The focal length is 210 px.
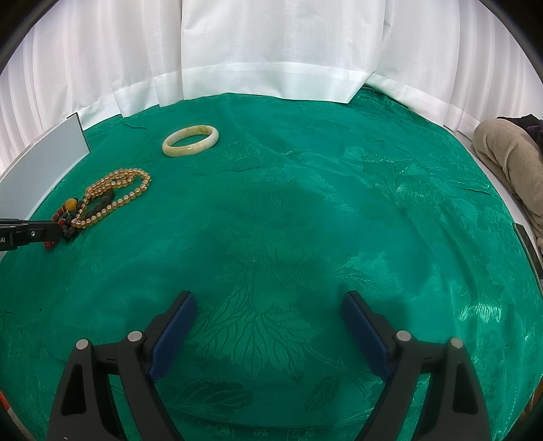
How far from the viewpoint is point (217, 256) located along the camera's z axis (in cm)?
13.2

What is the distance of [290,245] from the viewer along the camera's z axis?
5.47 inches

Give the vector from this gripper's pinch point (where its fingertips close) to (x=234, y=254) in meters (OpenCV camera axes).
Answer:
(-0.024, -0.021, 0.004)

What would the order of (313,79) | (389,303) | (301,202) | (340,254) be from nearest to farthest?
(389,303)
(340,254)
(301,202)
(313,79)

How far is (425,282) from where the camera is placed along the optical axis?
11.6cm

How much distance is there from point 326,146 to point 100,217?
26.7 centimetres

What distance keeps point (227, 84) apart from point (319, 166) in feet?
1.343

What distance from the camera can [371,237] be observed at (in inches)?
5.64

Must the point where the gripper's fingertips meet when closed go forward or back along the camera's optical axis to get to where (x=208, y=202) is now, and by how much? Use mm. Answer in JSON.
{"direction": "forward", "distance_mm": 37}

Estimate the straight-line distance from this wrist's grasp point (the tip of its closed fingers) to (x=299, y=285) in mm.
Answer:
20

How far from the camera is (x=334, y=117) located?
316 millimetres

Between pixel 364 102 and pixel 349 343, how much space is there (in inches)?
22.11

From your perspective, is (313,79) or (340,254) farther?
(313,79)

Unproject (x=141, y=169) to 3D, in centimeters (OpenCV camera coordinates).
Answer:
(-15.3, -7.3, 20.7)

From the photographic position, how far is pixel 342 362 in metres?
0.089

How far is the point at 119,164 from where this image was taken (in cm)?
22.3

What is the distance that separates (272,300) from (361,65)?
21.83 inches

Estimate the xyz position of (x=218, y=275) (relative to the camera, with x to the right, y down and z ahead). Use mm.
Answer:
(-31, 27, 123)

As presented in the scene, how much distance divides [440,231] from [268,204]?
16.6 cm

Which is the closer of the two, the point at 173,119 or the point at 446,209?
the point at 446,209

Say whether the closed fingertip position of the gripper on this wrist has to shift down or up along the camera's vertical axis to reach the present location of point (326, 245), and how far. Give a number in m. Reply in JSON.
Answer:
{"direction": "up", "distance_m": 0.027}

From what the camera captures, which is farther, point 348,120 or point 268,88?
point 268,88

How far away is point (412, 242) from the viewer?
0.139 m

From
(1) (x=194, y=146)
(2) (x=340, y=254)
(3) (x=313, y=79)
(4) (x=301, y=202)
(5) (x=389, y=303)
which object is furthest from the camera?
(3) (x=313, y=79)

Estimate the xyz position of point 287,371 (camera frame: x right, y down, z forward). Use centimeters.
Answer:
(0.9, 7.1, 8.7)

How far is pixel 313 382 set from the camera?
0.270ft

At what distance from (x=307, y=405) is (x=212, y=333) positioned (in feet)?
0.208
